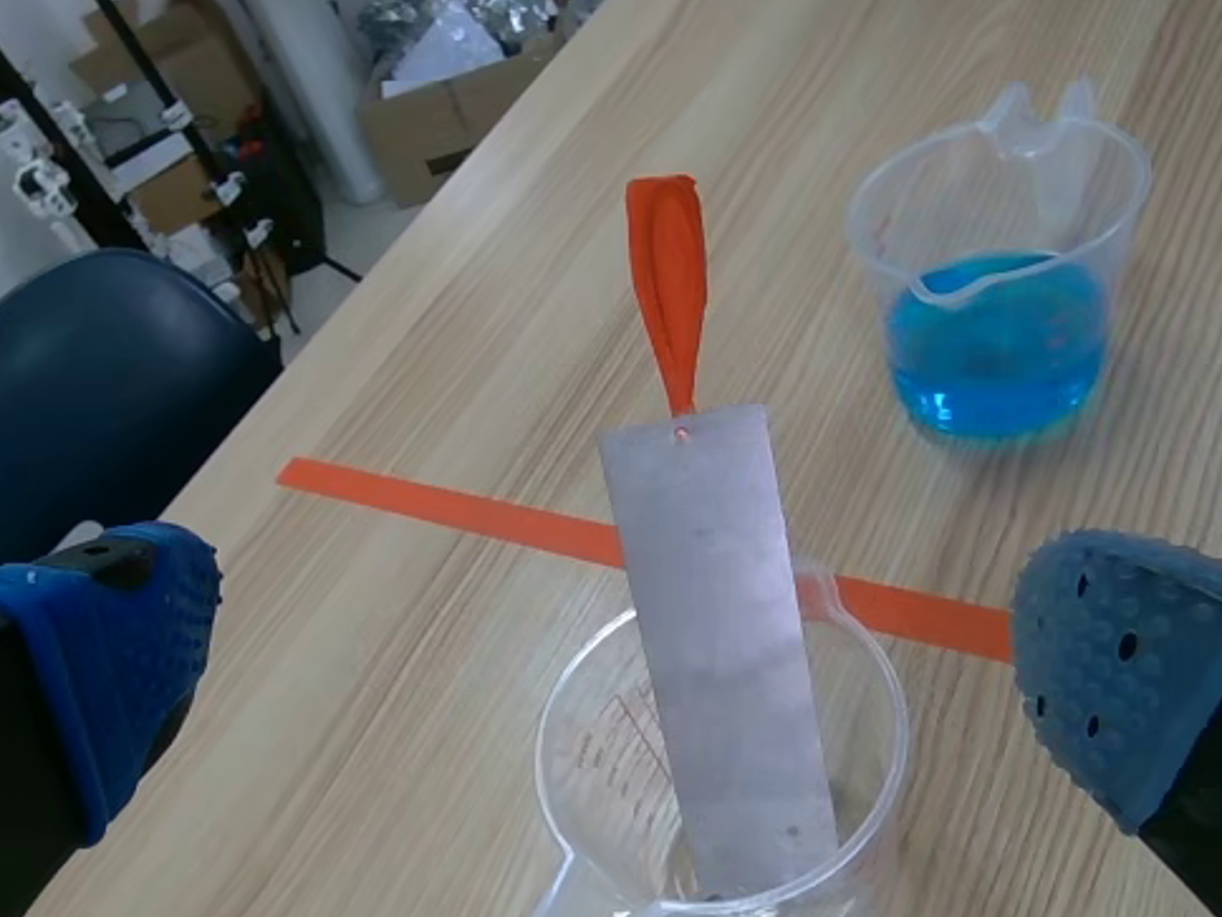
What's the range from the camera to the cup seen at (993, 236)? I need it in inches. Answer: Approx. 15.3 in
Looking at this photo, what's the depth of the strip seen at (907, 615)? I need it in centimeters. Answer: Approx. 34.4 cm
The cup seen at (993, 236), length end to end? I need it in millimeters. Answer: Approx. 112 mm
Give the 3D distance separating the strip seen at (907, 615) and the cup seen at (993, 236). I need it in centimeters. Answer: Approx. 16.3 cm
